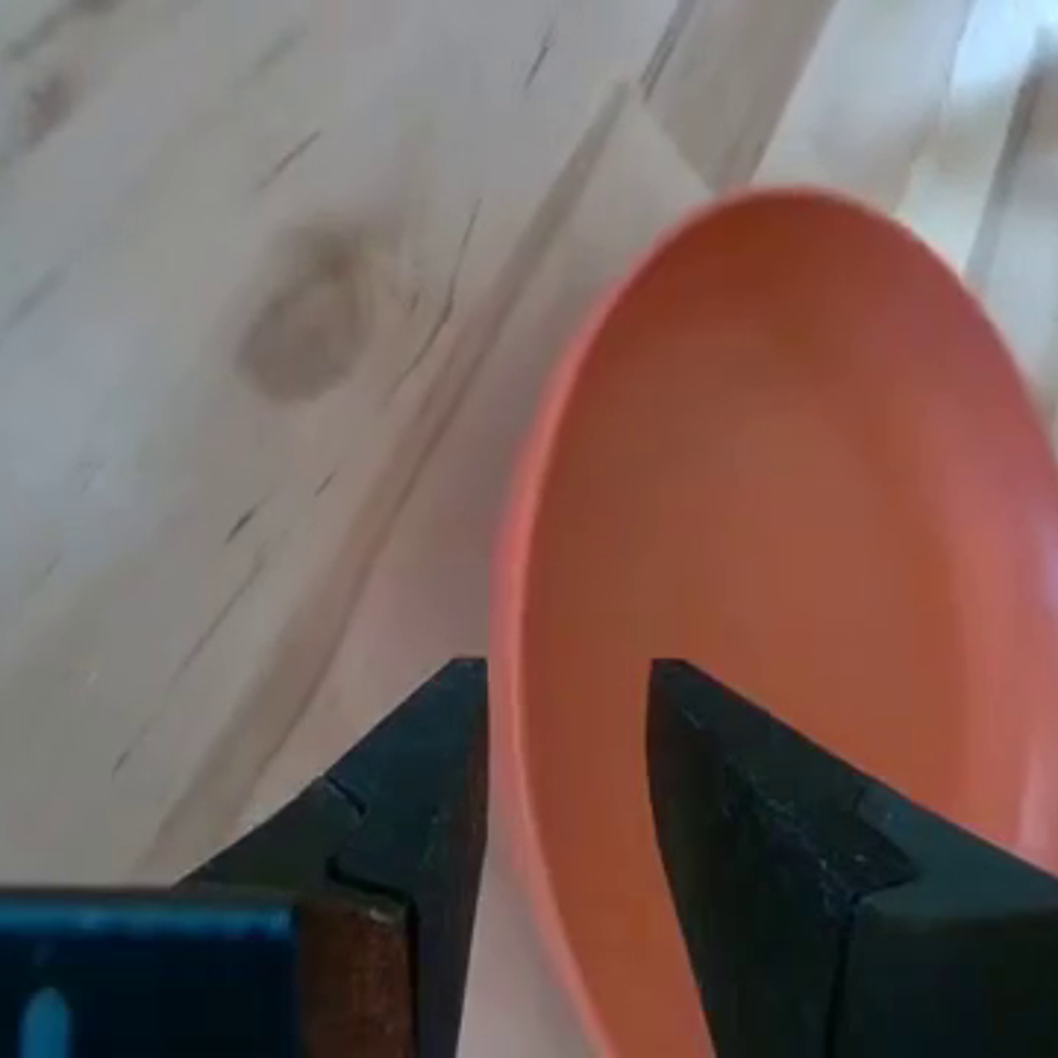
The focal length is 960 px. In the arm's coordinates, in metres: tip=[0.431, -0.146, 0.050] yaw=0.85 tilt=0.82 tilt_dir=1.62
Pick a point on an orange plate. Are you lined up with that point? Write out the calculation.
Orange plate: pixel (792, 524)
Where the gripper would land if it went straight down: (338, 707)
Error right in the image ≈ 0.113 m
Error up in the image ≈ 0.042 m
Image right, in the arm's axes = (cos(yaw), sin(yaw)) = (cos(0.85), sin(0.85)) = (0.660, 0.751)
Image up, in the arm's axes = (-sin(yaw), cos(yaw)) = (-0.751, 0.660)
Move = error right × image right + error up × image up = 0.113 × (0.660, 0.751) + 0.042 × (-0.751, 0.660) = (0.043, 0.113) m
New position = tip + move = (0.431, -0.146) + (0.043, 0.113) = (0.474, -0.033) m
Distance to move = √(0.043² + 0.113²) = 0.121 m
Lined up (within 0.02 m)? 0.121 ≥ 0.02, so no
